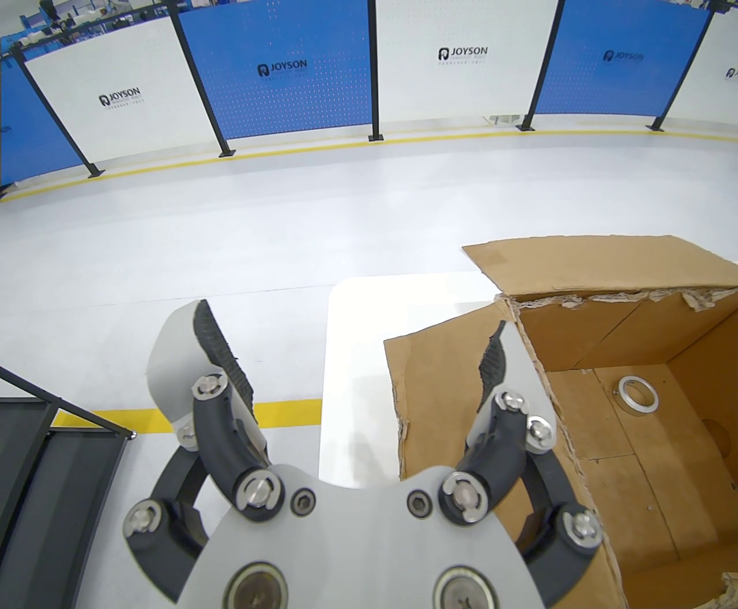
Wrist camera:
**Question:** How much is the distance from the floor near <173, 243> to the spot at pixel <353, 390> (metres)? Digits only.
**Answer:** 1.86

**Question:** Is the floor near <173, 243> out past 1 m from the camera?
**Answer:** Yep

**Question:** Tell me whether the spot at pixel <67, 439> is closer to the camera than the spot at pixel <525, 117>.
**Answer:** Yep

